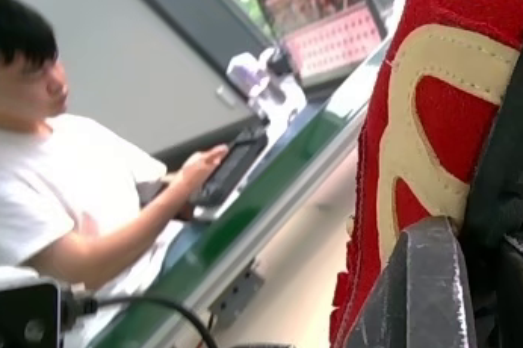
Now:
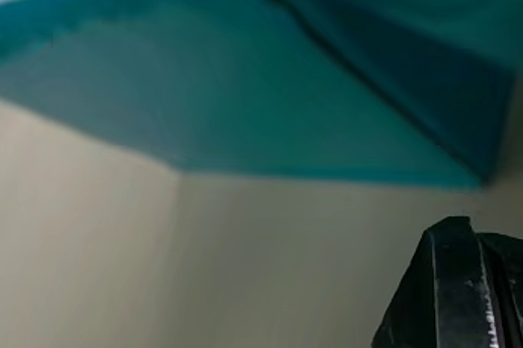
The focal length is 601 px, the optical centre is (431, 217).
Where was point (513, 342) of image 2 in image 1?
on the gripper
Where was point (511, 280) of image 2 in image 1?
on the gripper
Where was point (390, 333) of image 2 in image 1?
on the gripper
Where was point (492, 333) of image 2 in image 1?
on the gripper
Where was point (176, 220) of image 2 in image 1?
out of view
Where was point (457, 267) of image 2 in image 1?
on the gripper
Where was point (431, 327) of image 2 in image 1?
on the gripper
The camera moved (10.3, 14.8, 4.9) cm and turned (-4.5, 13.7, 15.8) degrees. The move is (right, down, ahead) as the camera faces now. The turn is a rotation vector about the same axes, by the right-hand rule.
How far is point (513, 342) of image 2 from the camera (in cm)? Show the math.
In image 1: it moves with the camera, so can't triangulate
Estimated depth ≈ 6.7 cm
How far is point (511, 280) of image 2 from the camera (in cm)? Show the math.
In image 1: it moves with the camera, so can't triangulate
Estimated depth ≈ 7.3 cm
